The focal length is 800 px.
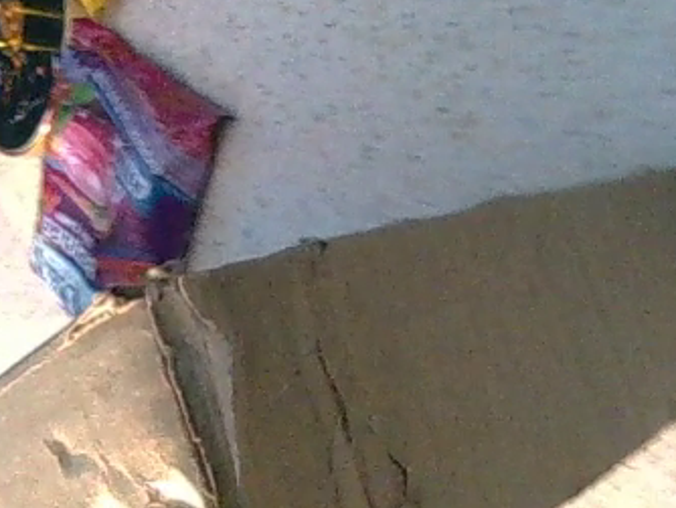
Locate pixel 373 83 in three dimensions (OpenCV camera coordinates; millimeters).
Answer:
(12, -60, 285)

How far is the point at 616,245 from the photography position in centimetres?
17.3

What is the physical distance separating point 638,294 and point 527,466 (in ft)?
0.194

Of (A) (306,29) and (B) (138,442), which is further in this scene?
(A) (306,29)

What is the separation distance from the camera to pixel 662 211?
0.193 meters

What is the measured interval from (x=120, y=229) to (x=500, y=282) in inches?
9.92

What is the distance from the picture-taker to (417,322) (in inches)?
4.81

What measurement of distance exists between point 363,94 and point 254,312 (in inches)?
7.84

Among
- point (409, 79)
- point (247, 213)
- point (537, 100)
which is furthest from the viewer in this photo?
point (247, 213)

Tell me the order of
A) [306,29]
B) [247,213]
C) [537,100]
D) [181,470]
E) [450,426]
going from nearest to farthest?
[181,470], [450,426], [537,100], [306,29], [247,213]

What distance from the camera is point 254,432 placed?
9.6 cm

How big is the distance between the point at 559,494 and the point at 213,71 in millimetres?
264

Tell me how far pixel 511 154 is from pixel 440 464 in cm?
14.9

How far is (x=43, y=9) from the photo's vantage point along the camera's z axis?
0.422m

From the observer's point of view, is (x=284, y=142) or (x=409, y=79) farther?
(x=284, y=142)

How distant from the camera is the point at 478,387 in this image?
0.419ft

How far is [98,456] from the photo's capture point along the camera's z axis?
112 millimetres

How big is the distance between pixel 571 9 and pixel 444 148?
5.7cm

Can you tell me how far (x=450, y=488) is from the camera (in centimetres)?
11.7

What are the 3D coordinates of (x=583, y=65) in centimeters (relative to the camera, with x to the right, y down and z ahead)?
(6.8, -5.2, 22.9)

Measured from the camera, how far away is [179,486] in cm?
9.8

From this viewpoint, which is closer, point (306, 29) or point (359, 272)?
point (359, 272)

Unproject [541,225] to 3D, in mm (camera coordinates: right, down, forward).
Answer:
(38, -5, 155)
